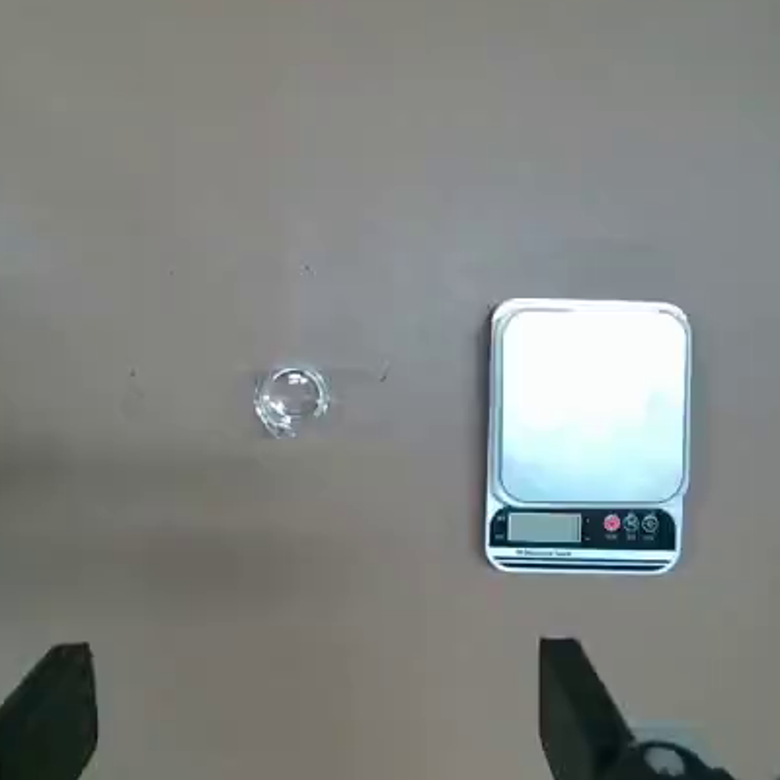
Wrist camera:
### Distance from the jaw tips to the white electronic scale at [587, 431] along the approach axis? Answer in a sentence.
Moving straight along its axis, the tool tip reaches the level of the white electronic scale at [587, 431] after 39.0 centimeters.

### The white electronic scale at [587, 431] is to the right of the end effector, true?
Yes

